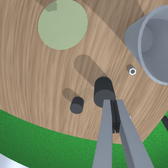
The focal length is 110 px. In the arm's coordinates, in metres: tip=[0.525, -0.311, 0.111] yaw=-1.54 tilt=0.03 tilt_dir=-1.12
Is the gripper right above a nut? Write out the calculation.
Nut: pixel (132, 73)
Where the gripper would land: (104, 64)
Gap right in the image ≈ 0.054 m
Gap up in the image ≈ -0.015 m
Image right, in the arm's axes = (cos(yaw), sin(yaw)) = (cos(-1.54), sin(-1.54)) = (0.031, -1.000)
Image up, in the arm's axes = (-sin(yaw), cos(yaw)) = (1.000, 0.031)
Move = gap right × image right + gap up × image up = 0.054 × (0.031, -1.000) + (-0.015) × (1.000, 0.031) = (-0.013, -0.054) m
Goal = tip + move = (0.525, -0.311) + (-0.013, -0.054) = (0.512, -0.365) m
Length of the move = √((-0.013)² + (-0.054)²) = 0.056 m
Lined up (within 0.02 m)? 0.056 ≥ 0.02, so no
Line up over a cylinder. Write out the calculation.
Cylinder: pixel (103, 91)
Where the gripper would land: (104, 64)
Gap right in the image ≈ -0.005 m
Gap up in the image ≈ -0.026 m
Image right, in the arm's axes = (cos(yaw), sin(yaw)) = (cos(-1.54), sin(-1.54)) = (0.031, -1.000)
Image up, in the arm's axes = (-sin(yaw), cos(yaw)) = (1.000, 0.031)
Move = gap right × image right + gap up × image up = -0.005 × (0.031, -1.000) + (-0.026) × (1.000, 0.031) = (-0.026, 0.004) m
Goal = tip + move = (0.525, -0.311) + (-0.026, 0.004) = (0.499, -0.307) m
Length of the move = √((-0.026)² + 0.004²) = 0.026 m
Lined up before the move (within 0.02 m)? 0.026 ≥ 0.02, so no
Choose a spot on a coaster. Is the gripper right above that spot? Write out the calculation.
Coaster: pixel (62, 24)
Where the gripper would land: (104, 64)
Gap right in the image ≈ -0.071 m
Gap up in the image ≈ 0.077 m
Image right, in the arm's axes = (cos(yaw), sin(yaw)) = (cos(-1.54), sin(-1.54)) = (0.031, -1.000)
Image up, in the arm's axes = (-sin(yaw), cos(yaw)) = (1.000, 0.031)
Move = gap right × image right + gap up × image up = -0.071 × (0.031, -1.000) + 0.077 × (1.000, 0.031) = (0.075, 0.073) m
Goal = tip + move = (0.525, -0.311) + (0.075, 0.073) = (0.600, -0.238) m
Length of the move = √(0.075² + 0.073²) = 0.105 m
Lined up (within 0.02 m)? 0.105 ≥ 0.02, so no
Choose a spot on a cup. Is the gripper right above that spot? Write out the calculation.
Cup: pixel (165, 44)
Where the gripper would land: (104, 64)
Gap right in the image ≈ 0.094 m
Gap up in the image ≈ 0.048 m
Image right, in the arm's axes = (cos(yaw), sin(yaw)) = (cos(-1.54), sin(-1.54)) = (0.031, -1.000)
Image up, in the arm's axes = (-sin(yaw), cos(yaw)) = (1.000, 0.031)
Move = gap right × image right + gap up × image up = 0.094 × (0.031, -1.000) + 0.048 × (1.000, 0.031) = (0.051, -0.093) m
Goal = tip + move = (0.525, -0.311) + (0.051, -0.093) = (0.576, -0.404) m
Length of the move = √(0.051² + (-0.093)²) = 0.106 m
Lined up (within 0.02 m)? 0.106 ≥ 0.02, so no
